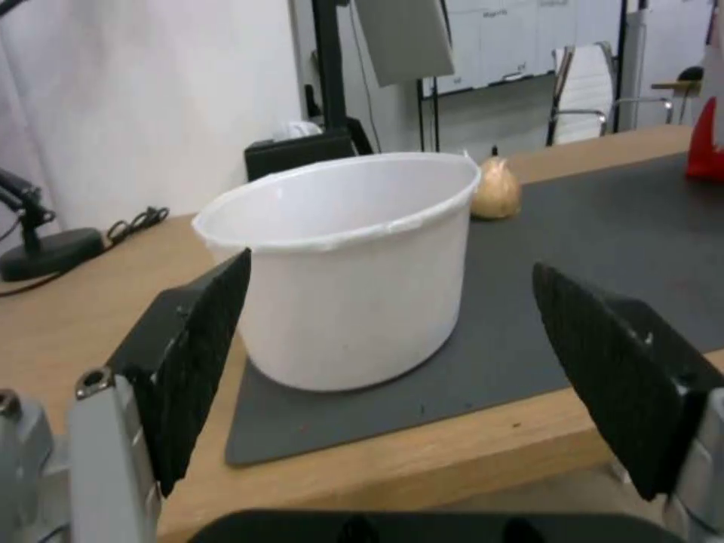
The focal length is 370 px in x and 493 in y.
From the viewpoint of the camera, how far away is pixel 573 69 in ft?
8.159

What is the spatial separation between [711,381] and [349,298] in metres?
0.164

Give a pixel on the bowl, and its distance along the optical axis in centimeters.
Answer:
(339, 263), 20.6 centimeters

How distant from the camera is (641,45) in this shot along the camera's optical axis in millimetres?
2972

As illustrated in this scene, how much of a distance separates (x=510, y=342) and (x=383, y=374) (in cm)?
10.0

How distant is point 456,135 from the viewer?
3136 millimetres

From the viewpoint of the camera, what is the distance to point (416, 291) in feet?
0.757

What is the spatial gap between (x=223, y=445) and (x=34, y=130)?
2.652 feet

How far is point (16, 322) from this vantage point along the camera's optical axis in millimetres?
439

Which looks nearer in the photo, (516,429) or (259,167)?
(516,429)

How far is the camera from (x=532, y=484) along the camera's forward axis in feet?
0.696

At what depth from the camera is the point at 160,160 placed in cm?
76.9

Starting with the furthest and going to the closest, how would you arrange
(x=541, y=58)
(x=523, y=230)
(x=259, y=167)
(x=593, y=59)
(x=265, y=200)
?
(x=541, y=58)
(x=593, y=59)
(x=259, y=167)
(x=523, y=230)
(x=265, y=200)

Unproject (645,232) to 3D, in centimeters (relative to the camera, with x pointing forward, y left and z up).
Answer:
(39.1, -30.6, 3.1)

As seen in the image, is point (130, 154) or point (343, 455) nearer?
point (343, 455)

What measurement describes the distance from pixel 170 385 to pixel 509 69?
3291 millimetres

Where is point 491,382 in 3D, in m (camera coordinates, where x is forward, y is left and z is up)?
(0.240, -0.085, -0.055)

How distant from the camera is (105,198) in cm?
77.6
